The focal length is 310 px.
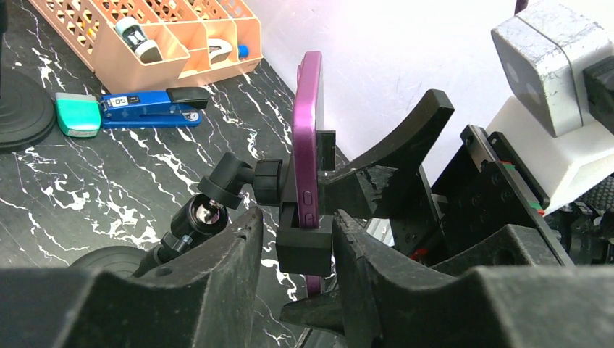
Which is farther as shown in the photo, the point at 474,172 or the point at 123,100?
the point at 123,100

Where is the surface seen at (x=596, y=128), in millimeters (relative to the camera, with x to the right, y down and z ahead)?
(113, -18, 118)

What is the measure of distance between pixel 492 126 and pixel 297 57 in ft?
2.13

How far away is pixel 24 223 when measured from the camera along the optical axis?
1.006 feet

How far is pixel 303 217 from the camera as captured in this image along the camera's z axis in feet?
0.43

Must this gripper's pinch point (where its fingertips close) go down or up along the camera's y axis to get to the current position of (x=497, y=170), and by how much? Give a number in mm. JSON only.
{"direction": "up", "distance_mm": 21}

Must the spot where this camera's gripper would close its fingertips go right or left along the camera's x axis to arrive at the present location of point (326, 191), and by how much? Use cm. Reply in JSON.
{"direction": "right", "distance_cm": 1.9}

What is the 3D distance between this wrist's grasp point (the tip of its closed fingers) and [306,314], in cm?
5.2

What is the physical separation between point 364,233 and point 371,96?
649mm

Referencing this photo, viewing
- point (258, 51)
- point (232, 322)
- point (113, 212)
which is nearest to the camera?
point (232, 322)

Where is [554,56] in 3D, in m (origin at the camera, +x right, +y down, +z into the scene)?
(0.086, -0.041, 0.105)

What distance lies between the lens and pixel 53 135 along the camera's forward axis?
364mm

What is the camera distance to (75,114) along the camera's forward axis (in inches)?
14.59

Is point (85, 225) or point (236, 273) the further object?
point (85, 225)

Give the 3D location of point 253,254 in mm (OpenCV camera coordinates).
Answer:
(-18, 28, 116)

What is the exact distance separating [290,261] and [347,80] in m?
0.65

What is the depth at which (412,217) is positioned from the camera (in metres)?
0.20

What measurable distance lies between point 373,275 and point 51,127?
43.0cm

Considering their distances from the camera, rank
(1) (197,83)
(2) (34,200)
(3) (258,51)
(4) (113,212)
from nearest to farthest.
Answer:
(2) (34,200)
(4) (113,212)
(1) (197,83)
(3) (258,51)

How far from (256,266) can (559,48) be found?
0.13m

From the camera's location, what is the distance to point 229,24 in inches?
22.50

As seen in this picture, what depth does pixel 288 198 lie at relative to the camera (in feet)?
0.48

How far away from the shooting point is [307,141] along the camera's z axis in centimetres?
11.1

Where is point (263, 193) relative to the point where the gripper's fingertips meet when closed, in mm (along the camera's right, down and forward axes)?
(-18, -9, 20)

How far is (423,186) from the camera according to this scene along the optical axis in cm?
19.5

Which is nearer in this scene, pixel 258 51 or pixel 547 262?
pixel 547 262
